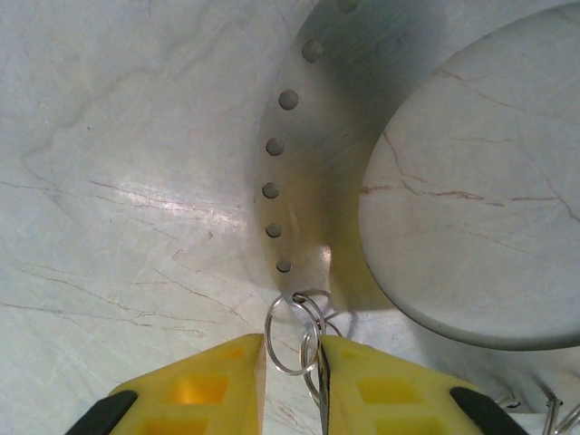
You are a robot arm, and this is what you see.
| depth to the surface at (517, 281) (cm) | 9.5 |
| camera-nearest of the surface at (543, 55) and the surface at (418, 304) | surface at (543, 55) |
| depth of the surface at (257, 195) (cm) | 9.5 |
| the surface at (386, 174) range from camera (cm) | 8.8 |
| the surface at (507, 381) distance to camera (cm) | 11.1 |
| the surface at (90, 217) camera depth (cm) | 10.7 |
